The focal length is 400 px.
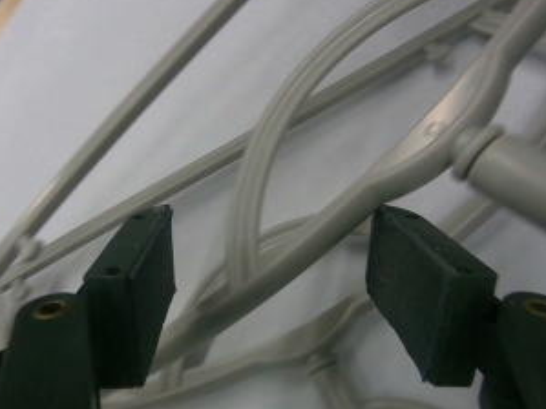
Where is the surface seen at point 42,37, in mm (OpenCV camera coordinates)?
(-199, -145, 326)

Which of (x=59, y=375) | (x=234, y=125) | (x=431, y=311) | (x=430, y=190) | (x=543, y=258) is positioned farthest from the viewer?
(x=234, y=125)

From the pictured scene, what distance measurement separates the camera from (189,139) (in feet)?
0.736

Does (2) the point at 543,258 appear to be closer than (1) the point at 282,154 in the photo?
Yes

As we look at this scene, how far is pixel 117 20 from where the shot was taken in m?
0.303

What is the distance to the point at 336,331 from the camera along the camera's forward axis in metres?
0.153

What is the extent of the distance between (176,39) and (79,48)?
0.303ft

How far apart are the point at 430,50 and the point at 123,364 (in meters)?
0.198

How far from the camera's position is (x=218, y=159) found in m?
0.208

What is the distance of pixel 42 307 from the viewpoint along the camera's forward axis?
0.211ft

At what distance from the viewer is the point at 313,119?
206mm

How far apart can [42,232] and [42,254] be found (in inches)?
0.68

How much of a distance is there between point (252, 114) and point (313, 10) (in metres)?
0.082

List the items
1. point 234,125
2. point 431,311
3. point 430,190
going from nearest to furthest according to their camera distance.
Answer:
point 431,311, point 430,190, point 234,125

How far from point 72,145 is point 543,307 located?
0.854ft

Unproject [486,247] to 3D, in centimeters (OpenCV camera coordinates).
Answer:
(8.0, 1.6, 15.5)

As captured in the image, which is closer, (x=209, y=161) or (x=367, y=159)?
(x=367, y=159)

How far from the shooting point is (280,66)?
0.230m

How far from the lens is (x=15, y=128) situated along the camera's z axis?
0.278 meters

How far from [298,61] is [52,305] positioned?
19.7 centimetres

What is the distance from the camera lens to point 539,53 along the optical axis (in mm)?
188

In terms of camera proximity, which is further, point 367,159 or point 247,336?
point 367,159

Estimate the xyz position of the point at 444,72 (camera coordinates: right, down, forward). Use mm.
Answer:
(82, -64, 197)
